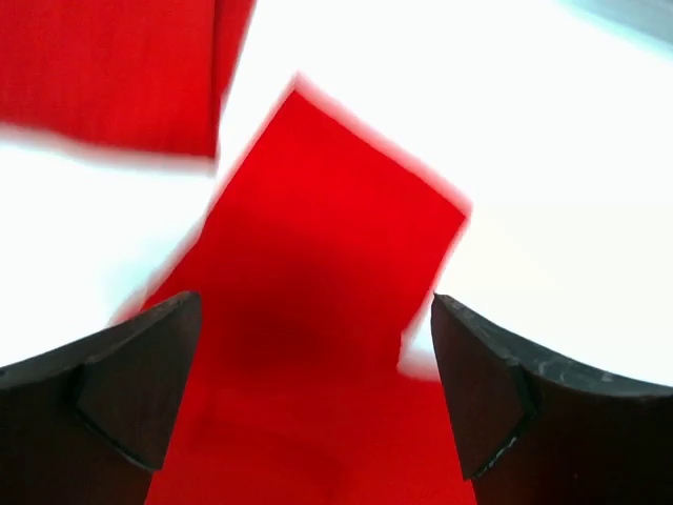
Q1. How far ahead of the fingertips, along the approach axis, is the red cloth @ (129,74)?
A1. About 6.7 in

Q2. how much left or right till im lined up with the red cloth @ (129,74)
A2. Left 4.8 in

